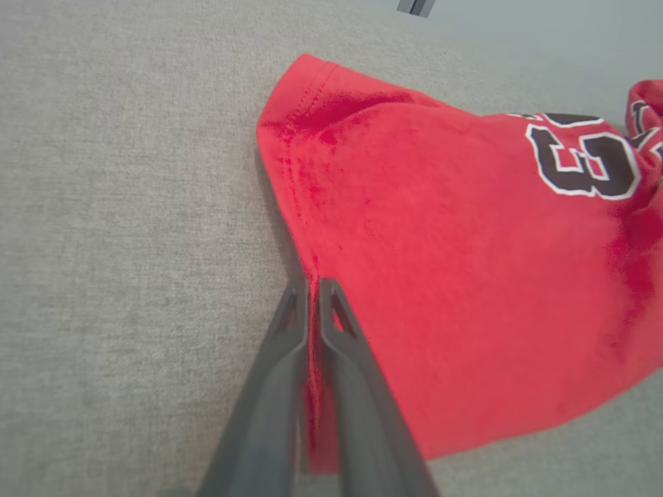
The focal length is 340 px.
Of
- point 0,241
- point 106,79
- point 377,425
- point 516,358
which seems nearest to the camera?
point 377,425

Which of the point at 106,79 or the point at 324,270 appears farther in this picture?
the point at 106,79

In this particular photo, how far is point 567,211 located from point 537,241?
1.29 inches

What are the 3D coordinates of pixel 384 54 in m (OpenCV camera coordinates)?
(0.037, -0.137, 0.243)

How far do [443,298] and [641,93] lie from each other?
245 mm

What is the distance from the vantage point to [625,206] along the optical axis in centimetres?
18.3

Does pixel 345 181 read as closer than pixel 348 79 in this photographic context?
Yes

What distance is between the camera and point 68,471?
7.8 cm

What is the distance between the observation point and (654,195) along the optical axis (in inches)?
6.82

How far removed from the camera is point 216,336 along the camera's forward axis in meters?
0.105

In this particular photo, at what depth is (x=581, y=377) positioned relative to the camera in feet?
0.429

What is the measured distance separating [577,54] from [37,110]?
3.234 ft

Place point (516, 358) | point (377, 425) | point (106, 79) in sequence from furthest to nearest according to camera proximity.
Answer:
point (106, 79), point (516, 358), point (377, 425)

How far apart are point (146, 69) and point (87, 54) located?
28 mm

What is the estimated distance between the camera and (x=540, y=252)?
0.151m

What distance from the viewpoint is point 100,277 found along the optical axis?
10.2cm

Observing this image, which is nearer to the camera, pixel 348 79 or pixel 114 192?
pixel 114 192

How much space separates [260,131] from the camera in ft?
0.473

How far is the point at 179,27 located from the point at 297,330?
200 millimetres

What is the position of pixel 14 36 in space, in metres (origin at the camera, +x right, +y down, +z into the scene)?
(-0.151, -0.102, 0.152)

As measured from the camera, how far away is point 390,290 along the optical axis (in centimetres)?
12.3

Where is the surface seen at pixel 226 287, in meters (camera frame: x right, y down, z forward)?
(-0.036, 0.013, 0.114)

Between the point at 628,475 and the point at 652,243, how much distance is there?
0.105 m
